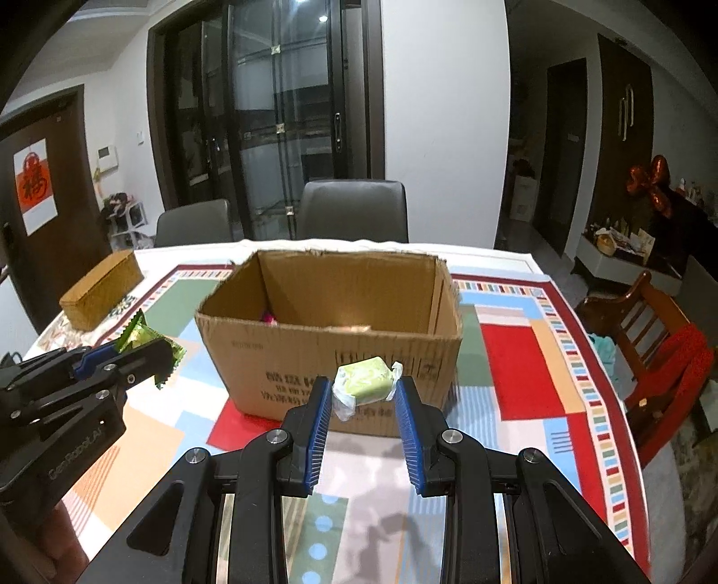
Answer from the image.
<question>Which is closer to the camera if you compare the spot at (x=460, y=272) and the spot at (x=406, y=115)?</question>
<answer>the spot at (x=460, y=272)</answer>
<question>Depth of the spot at (x=441, y=334) from the viewer? I need it in centimeters. Roughly is fine.</question>
<answer>28 cm</answer>
<question>Check whether the distance from the camera to the spot at (x=571, y=289) exceeds 400 cm.</question>
<answer>no</answer>
<question>Could you check which is nearer to the camera, the spot at (x=313, y=317) or the spot at (x=407, y=403)?</question>
<answer>the spot at (x=407, y=403)</answer>
<question>does the spot at (x=553, y=322) exceed 20 cm in distance from the camera</question>
<answer>yes</answer>
